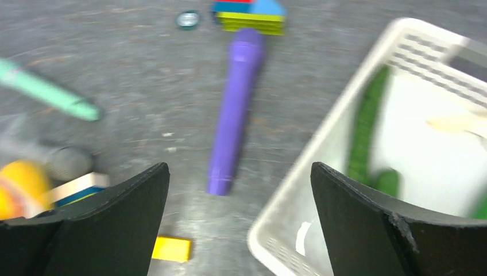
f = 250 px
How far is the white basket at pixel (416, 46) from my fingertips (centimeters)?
approx 26.4 cm
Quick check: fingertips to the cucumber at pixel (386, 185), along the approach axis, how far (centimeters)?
5.1 cm or so.
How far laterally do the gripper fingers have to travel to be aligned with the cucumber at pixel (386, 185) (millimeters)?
About 160 mm right, I think.
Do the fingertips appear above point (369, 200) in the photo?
Yes.
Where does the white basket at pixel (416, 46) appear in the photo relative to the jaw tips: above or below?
In the photo, the white basket at pixel (416, 46) is above the jaw tips.
